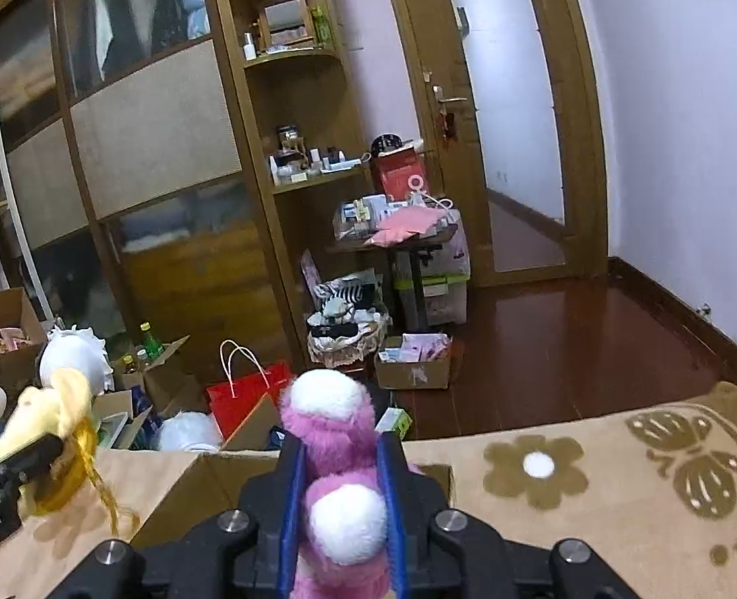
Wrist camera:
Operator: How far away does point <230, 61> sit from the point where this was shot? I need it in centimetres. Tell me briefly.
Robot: 108.1 centimetres, roughly.
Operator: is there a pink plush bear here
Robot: Yes.
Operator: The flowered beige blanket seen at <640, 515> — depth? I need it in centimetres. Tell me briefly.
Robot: About 28.6 centimetres.
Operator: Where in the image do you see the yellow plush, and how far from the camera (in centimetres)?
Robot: <47, 409>, 17.7 centimetres
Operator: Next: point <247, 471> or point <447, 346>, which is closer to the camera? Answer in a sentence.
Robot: That would be point <247, 471>.
